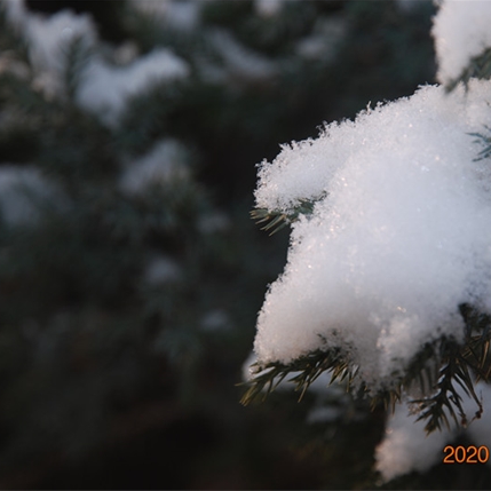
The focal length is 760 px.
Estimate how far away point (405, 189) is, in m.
0.217
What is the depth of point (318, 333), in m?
0.208
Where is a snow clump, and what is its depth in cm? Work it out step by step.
Pixel: (388, 229)
Opposite edges: (290, 359), (486, 80)
Apparent size = sqrt((486 - 290)^2 + (359 - 80)^2) = 341 px
Actual size: about 9.6 cm
Distance = focal length * actual size / apparent size = 760 * 9.6 / 341 = 21.4 cm
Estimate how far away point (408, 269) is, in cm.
20.5
